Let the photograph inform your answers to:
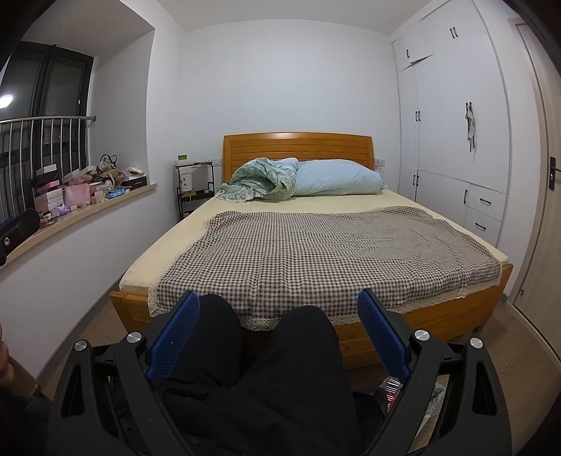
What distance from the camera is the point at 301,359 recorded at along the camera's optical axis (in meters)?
0.300

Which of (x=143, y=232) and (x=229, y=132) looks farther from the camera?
(x=229, y=132)

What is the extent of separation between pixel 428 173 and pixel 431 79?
1.046m

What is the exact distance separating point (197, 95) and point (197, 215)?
5.825ft

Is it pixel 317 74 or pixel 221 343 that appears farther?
pixel 317 74

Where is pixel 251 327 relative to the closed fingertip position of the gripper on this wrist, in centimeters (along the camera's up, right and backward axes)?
(-21.7, -7.3, -40.3)

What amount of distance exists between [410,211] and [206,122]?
2268 mm

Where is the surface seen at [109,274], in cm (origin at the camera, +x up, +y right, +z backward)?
(-29.2, -118.1, -114.3)

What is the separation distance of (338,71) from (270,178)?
180.8 centimetres

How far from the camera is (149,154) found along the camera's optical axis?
162.7 cm

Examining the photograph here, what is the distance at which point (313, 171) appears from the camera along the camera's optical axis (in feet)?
5.833

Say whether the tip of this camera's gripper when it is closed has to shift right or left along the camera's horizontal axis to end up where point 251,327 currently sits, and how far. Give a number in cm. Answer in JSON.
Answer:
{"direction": "left", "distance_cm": 7.2}

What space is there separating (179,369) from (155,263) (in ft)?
1.644

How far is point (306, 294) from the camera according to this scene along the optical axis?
55.5 centimetres

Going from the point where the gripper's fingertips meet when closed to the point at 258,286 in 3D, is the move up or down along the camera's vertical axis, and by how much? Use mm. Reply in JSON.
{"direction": "down", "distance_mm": 110}

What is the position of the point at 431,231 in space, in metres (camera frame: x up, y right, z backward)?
(0.005, 0.800, -0.926)

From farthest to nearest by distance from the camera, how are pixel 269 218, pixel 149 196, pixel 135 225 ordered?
pixel 149 196 → pixel 135 225 → pixel 269 218

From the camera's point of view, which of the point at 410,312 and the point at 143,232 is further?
the point at 143,232

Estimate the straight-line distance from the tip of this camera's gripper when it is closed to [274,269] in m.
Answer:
0.527

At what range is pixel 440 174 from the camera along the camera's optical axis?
1.596 meters

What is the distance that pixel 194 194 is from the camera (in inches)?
85.43

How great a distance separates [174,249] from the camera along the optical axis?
2.602 feet

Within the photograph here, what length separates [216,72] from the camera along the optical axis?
197.5 centimetres

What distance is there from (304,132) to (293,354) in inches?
92.36

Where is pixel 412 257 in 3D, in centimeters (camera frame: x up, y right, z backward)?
(-9.3, 50.0, -69.2)

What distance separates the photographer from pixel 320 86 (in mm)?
2078

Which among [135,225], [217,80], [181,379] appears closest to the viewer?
[181,379]
